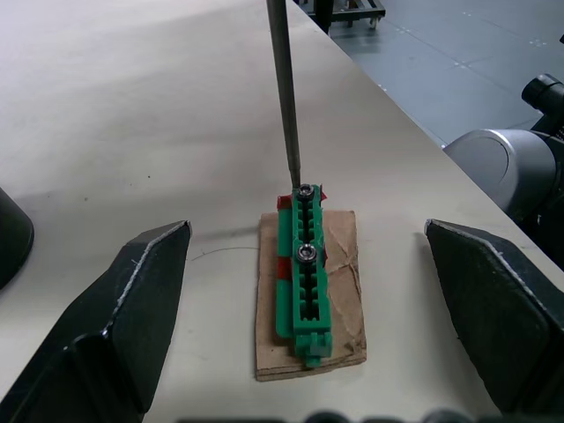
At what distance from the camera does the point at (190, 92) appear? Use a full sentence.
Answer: The point at (190, 92) lies at roughly 179 mm from the camera.
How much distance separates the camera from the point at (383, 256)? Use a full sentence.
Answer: The point at (383, 256) sits 104 mm from the camera.
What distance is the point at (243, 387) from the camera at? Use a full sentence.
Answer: Looking through the camera, the point at (243, 387) is about 84 mm away.
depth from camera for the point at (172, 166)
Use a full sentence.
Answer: Along the camera's viewing axis, the point at (172, 166) is 138 mm out.
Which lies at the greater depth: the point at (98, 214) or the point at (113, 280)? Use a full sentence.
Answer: Of the point at (98, 214) and the point at (113, 280), the one sitting further away is the point at (98, 214).
